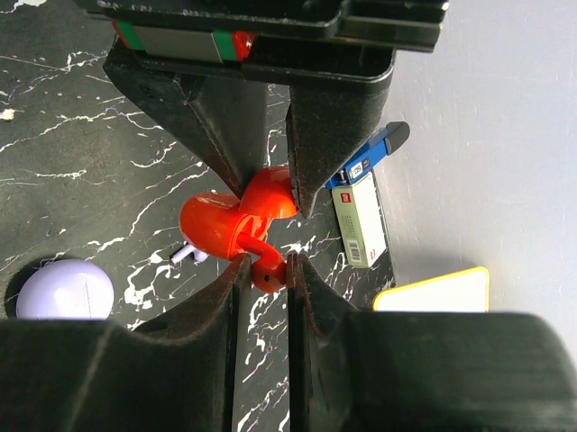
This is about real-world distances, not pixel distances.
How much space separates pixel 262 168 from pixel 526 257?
0.516m

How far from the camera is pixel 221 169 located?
0.128 meters

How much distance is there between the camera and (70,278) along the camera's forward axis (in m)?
0.199

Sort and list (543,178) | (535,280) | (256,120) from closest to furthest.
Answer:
(256,120) → (543,178) → (535,280)

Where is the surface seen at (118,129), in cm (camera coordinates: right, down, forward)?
(-11.4, -6.1, 23.6)

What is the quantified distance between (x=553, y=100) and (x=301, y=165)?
1.431 ft

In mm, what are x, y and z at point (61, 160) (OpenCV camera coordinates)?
(-136, -35, 210)

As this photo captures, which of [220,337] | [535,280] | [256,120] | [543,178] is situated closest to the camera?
[220,337]

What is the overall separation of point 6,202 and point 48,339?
0.683 ft

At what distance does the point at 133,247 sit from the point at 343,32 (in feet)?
0.733

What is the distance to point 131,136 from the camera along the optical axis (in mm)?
243

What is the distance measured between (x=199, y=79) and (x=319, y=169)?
0.139 ft

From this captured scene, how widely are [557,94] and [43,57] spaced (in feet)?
1.604

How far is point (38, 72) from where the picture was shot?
19.9cm

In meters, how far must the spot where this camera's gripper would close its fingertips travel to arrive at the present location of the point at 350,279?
0.367

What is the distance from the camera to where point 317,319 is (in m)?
0.073

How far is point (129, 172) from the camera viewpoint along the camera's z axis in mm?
244

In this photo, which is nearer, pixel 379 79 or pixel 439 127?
pixel 379 79

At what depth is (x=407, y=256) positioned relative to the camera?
0.636 meters

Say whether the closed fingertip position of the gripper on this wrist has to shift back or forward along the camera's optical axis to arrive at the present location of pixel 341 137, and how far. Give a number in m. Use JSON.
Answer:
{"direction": "back", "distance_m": 0.059}

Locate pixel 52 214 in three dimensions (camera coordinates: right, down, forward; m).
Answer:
(-0.140, -0.003, 0.208)

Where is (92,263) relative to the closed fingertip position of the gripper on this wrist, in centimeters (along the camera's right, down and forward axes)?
(-11.9, 1.2, 7.8)

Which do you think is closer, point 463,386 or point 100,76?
point 463,386

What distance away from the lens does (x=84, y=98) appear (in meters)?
0.218

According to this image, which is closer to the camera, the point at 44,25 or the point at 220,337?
the point at 220,337

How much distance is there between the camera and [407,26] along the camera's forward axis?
2.53 inches

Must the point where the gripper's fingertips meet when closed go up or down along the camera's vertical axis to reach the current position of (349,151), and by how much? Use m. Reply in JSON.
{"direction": "up", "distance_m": 0.035}
